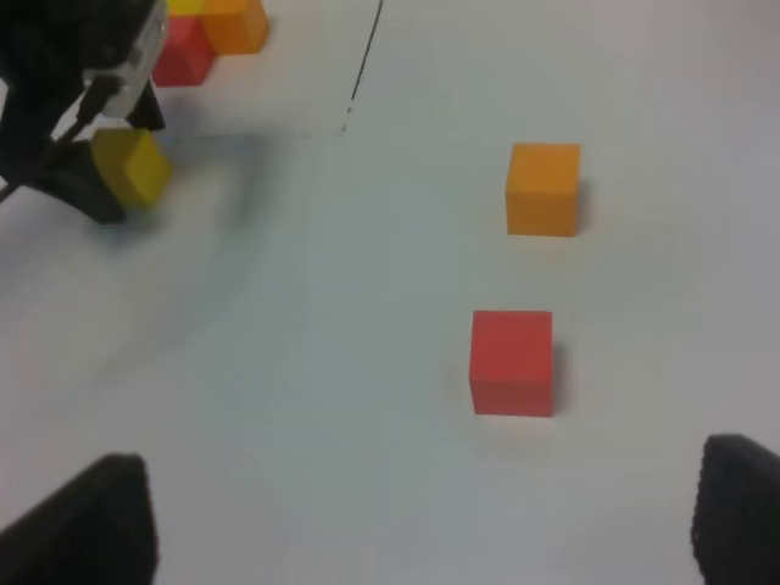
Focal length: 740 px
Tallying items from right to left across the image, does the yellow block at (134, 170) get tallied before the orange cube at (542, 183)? No
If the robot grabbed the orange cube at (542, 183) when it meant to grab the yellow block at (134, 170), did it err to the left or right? Right
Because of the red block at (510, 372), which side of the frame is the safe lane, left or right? Left
